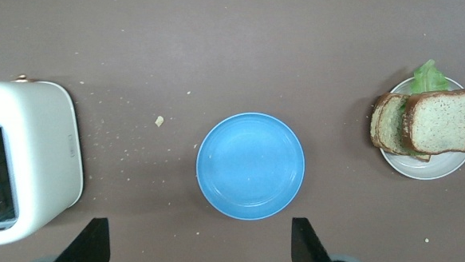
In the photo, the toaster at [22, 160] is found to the left of the gripper.
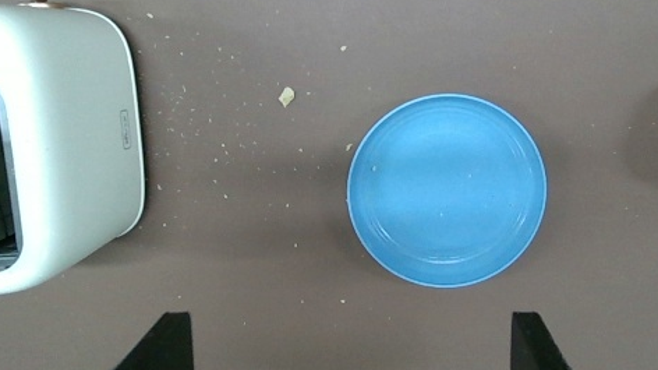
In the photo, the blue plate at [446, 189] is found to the right of the gripper.
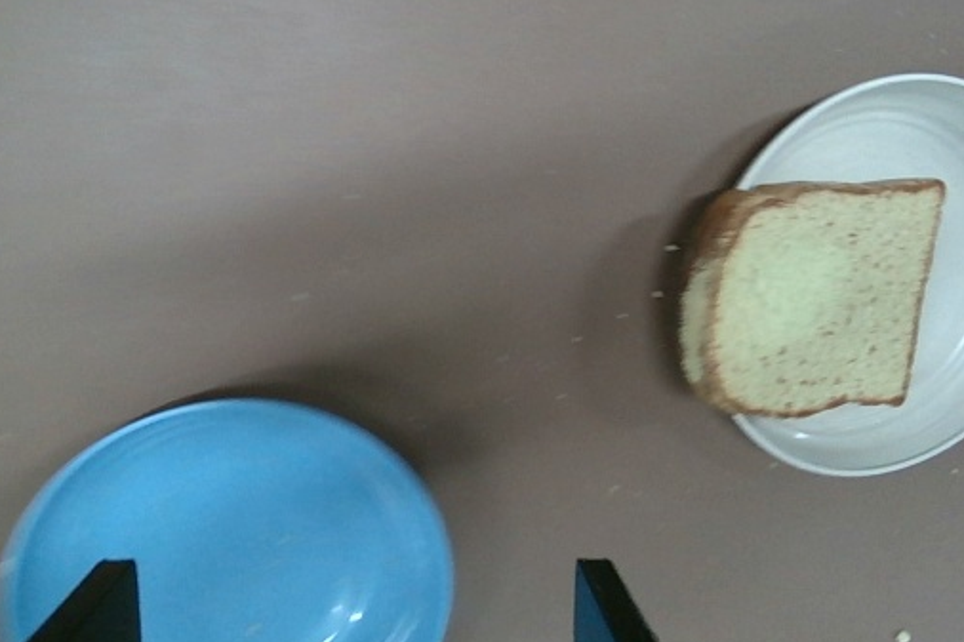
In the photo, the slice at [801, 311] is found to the right of the gripper.
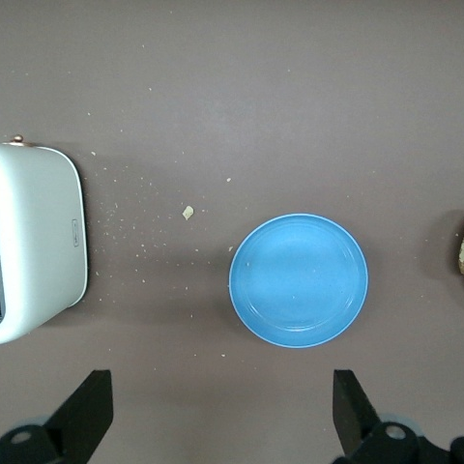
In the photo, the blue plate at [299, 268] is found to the right of the gripper.
